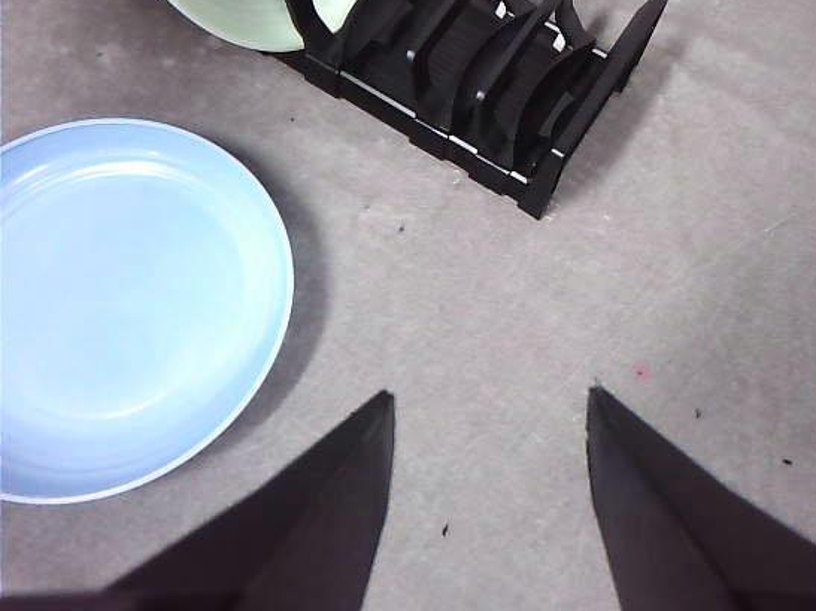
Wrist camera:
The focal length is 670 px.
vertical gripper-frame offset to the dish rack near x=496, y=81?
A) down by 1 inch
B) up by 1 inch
B) up by 1 inch
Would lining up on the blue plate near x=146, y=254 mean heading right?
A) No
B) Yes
A) No
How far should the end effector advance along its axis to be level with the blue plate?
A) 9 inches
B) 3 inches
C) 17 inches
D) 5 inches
A) 9 inches
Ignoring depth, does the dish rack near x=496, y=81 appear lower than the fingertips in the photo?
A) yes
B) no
B) no
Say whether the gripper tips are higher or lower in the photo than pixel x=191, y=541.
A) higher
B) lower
A) higher
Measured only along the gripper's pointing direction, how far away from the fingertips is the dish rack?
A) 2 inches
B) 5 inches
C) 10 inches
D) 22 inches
C) 10 inches
